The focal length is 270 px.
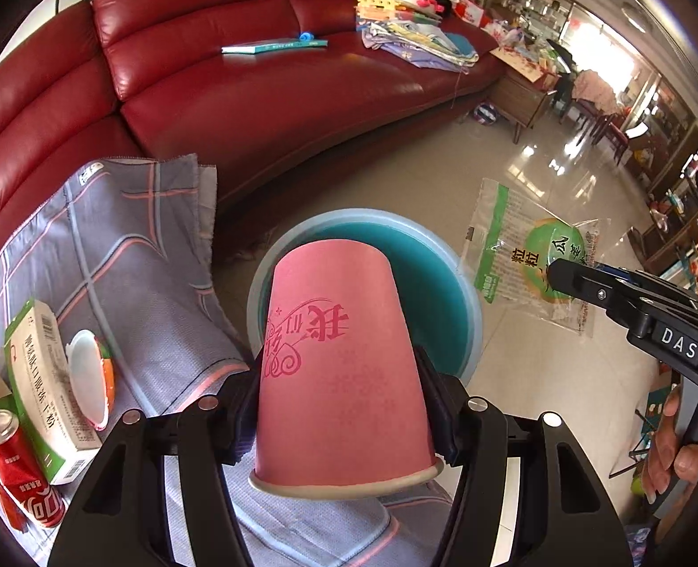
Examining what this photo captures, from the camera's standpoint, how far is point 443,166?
1.05m

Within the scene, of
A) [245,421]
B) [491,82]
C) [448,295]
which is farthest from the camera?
[491,82]

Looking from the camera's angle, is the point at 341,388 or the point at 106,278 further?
the point at 106,278

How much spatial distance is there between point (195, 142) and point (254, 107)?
0.14 m

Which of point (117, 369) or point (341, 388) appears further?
point (117, 369)

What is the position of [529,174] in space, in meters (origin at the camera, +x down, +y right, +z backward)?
(-0.616, 1.024, -1.203)

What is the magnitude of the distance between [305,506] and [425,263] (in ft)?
0.91

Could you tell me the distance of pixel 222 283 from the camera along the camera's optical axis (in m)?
0.68

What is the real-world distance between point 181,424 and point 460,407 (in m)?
0.09

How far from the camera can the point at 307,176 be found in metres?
0.58

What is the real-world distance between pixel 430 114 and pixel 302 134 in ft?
1.93

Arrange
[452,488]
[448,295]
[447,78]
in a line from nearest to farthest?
[448,295], [452,488], [447,78]

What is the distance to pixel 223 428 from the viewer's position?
66 millimetres

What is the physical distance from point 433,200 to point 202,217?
80.7cm

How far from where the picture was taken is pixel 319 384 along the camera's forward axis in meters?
0.08

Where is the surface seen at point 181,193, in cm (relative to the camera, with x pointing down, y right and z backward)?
(-13.6, -25.1, -33.7)

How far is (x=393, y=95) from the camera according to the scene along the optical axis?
1.887ft

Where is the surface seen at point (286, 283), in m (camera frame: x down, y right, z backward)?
(0.000, -0.025, -0.105)

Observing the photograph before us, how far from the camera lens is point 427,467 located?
0.07 meters

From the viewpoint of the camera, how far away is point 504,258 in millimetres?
145

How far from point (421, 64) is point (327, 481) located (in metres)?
0.99

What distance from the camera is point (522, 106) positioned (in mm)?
1125

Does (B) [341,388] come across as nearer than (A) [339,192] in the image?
Yes
